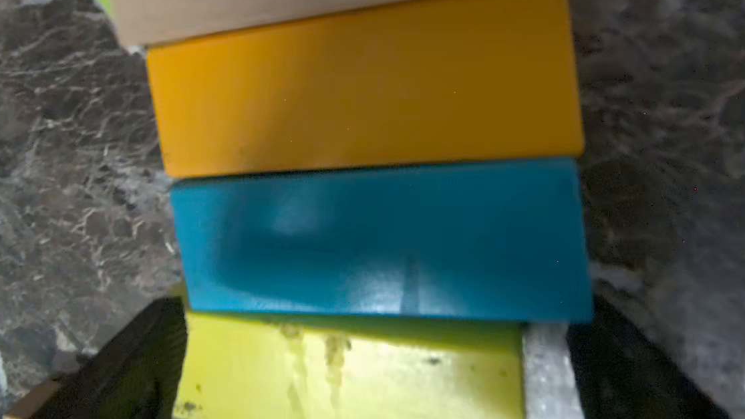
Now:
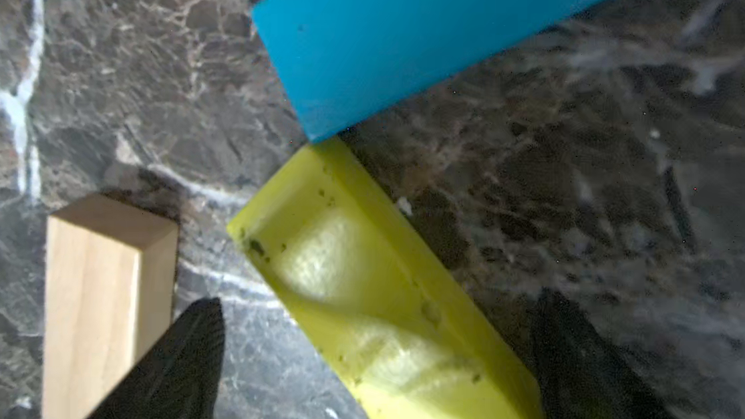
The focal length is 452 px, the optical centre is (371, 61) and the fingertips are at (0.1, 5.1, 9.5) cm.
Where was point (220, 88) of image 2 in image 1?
[121, 280]
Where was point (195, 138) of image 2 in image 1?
[111, 323]
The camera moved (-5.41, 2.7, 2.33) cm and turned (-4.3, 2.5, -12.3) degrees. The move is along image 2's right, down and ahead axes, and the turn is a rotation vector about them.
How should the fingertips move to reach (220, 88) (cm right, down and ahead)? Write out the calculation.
Match in image 1: (121, 280)
Lens distortion: small
Without the rotation = (121, 280) rotated by (4.3, -2.5, 12.3) degrees = (65, 186)
Shift in x = 65 - 220 = -155 px
Pixels from centre = 65 - 371 = -306 px
Depth = (focal length * move right - pixels from centre * move ahead) / shift = (452 * (-5.41) - (-306) * 2.33) / (-155) = (-2445.32 - (-712.98)) / (-155) = -1732.34 / (-155) = 11.2 cm
Right of the camera = (x - centre x) * depth / focal length = (220 - 371) * 11.2 / 452 = -3.7 cm
Down from the camera = (y - centre y) * depth / focal length = (88 - 61) * 11.2 / 452 = 0.7 cm
From the fingertips = (right, down, depth) - fingertips = (-3.7, 0.7, 11.2) - (0.1, 5.1, 9.5) = (-3.8, -4.4, 1.7) cm
Would closing now pinch that exact spot? no
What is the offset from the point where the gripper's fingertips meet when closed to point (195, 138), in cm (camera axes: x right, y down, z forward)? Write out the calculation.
Match in image 1: (111, 323)
Lens distortion: small
Without the rotation = (111, 323) rotated by (4.3, -2.5, 12.3) degrees = (47, 224)
Shift in x = 47 - 195 = -148 px
Pixels from centre = 47 - 371 = -324 px
Depth = (focal length * move right - pixels from centre * move ahead) / shift = (452 * (-5.41) - (-324) * 2.33) / (-148) = (-2445.32 - (-754.92)) / (-148) = -1690.4 / (-148) = 11.4 cm
Right of the camera ~ -4.5 cm
Down from the camera ~ 1.8 cm
From the fingertips = (right, down, depth) - fingertips = (-4.5, 1.8, 11.4) - (0.1, 5.1, 9.5) = (-4.6, -3.3, 1.9) cm
Would closing now pinch that exact spot? no
